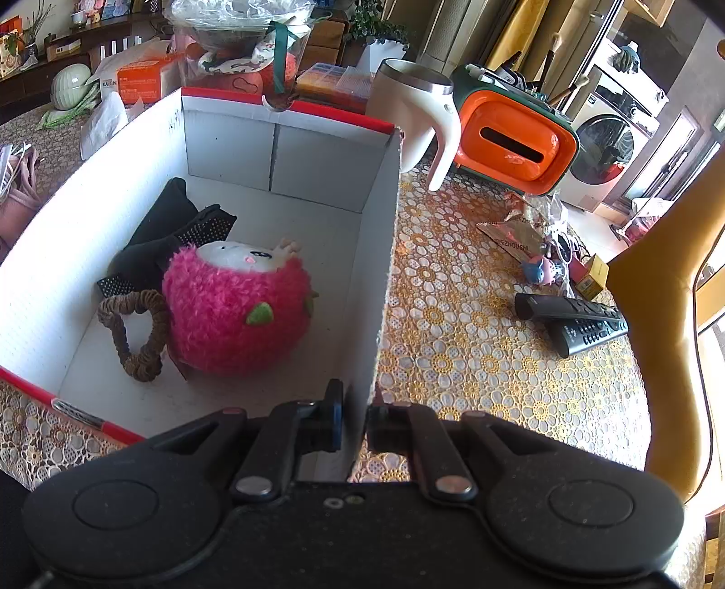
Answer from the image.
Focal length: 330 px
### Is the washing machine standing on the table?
No, it's in the background.

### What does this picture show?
A black gripper is held over a table beside an open white box with a fluffy pink toy, a scrunchie and dark fabric inside, with household items around it.

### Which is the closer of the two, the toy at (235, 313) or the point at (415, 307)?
the toy at (235, 313)

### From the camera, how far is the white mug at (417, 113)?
33.0 cm

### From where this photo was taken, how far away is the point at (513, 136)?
38.8 cm

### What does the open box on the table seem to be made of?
Cardboard

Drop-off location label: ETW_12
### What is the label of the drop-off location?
ETW_12

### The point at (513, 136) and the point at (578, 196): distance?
175.9 cm

